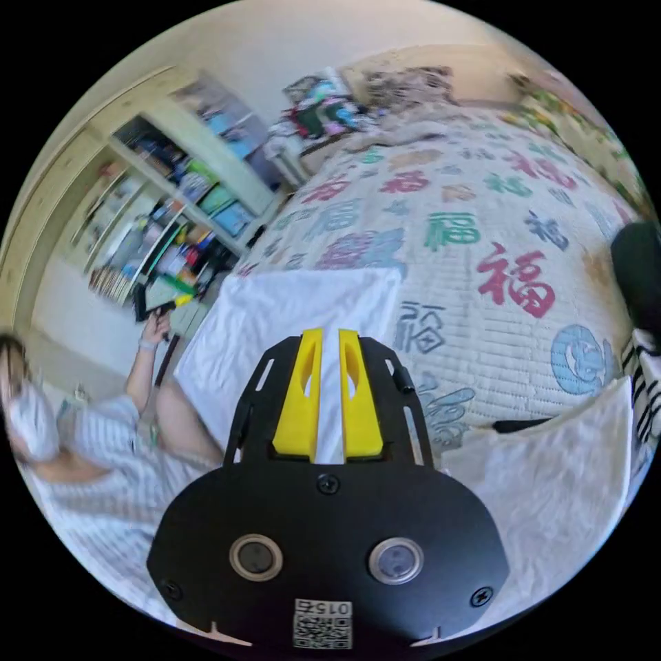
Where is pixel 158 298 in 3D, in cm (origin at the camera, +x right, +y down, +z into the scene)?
(-181.1, -38.9, 152.6)

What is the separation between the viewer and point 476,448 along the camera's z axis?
113 mm

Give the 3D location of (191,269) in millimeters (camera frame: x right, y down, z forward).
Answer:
(-1787, -841, 2002)

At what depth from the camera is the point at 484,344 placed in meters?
0.193

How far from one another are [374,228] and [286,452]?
1.426 ft

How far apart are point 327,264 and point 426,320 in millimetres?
246

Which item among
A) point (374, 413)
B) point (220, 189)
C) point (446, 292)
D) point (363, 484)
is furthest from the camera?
point (220, 189)

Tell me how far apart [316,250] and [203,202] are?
90.40 inches

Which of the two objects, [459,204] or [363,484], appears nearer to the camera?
[363,484]

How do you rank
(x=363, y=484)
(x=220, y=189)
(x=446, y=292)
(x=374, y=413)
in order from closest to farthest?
(x=363, y=484) < (x=374, y=413) < (x=446, y=292) < (x=220, y=189)

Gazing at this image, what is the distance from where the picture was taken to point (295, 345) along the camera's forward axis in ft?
0.337

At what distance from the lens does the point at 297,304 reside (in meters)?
0.398

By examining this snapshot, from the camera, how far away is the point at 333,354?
302mm

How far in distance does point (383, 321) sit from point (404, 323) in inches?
1.31

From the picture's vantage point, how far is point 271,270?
522 millimetres

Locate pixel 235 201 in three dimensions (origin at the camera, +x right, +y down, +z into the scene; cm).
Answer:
(-119.8, -166.9, 189.5)

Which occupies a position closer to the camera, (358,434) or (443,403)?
(358,434)

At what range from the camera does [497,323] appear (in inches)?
7.48

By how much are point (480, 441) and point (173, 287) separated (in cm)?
254.5

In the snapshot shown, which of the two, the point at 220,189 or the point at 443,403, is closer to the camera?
the point at 443,403

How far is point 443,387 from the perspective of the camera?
0.203 m

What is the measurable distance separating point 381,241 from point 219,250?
2.209 m

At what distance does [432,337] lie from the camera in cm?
23.4
